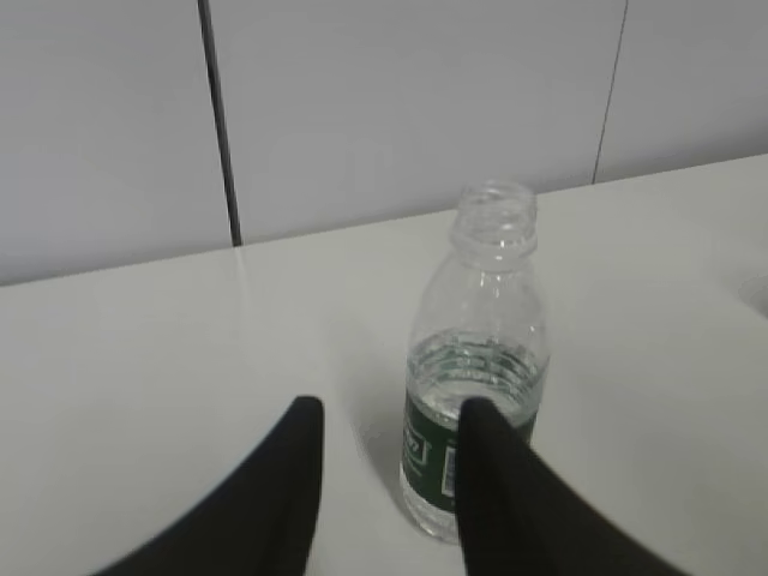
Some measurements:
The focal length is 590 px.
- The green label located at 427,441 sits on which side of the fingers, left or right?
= right
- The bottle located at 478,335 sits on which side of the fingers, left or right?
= right
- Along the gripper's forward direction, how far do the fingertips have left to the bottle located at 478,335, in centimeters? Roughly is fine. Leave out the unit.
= 11
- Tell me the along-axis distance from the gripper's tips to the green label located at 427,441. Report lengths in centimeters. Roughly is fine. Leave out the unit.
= 10
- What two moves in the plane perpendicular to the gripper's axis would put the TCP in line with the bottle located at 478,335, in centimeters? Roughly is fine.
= right by 3 / down by 4
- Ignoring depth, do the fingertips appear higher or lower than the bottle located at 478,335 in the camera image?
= lower
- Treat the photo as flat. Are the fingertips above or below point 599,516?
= above
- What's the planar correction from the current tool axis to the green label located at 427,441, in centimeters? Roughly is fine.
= right by 2 / down by 8
